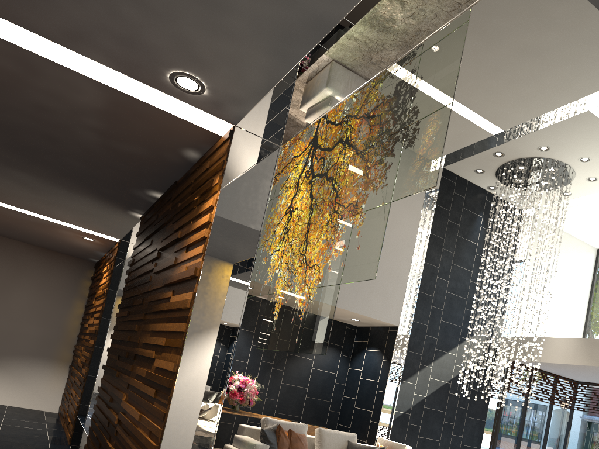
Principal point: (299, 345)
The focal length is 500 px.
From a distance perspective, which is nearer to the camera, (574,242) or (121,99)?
(121,99)

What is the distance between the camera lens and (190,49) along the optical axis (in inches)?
92.2

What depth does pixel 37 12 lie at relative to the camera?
90.9 inches

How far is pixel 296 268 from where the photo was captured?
469cm

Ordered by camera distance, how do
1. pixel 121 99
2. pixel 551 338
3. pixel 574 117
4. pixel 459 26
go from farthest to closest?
pixel 551 338 > pixel 574 117 > pixel 459 26 > pixel 121 99

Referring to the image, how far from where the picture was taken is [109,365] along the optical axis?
511 centimetres

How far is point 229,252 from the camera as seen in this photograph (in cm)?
298

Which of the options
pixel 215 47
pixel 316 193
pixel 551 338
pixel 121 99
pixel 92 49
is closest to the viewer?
pixel 215 47

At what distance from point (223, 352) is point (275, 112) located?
1365 mm

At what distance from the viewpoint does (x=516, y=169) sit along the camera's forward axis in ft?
29.4

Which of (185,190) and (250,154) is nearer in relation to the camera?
(250,154)

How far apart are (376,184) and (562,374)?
881 centimetres

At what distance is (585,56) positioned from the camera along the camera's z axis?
602 centimetres

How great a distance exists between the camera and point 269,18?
2.03 metres

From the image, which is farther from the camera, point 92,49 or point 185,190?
point 185,190

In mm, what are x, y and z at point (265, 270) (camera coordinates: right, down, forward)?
(-356, -795, 5331)

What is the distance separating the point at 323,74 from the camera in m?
2.31

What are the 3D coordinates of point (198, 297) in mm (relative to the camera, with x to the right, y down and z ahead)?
(-580, -275, 2899)

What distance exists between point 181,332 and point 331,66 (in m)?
1.60

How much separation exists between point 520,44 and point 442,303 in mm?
4484

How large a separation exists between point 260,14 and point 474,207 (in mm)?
8709

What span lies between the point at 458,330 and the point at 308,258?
6.04 meters

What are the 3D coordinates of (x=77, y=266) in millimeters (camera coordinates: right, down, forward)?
(-4010, -1423, 9111)
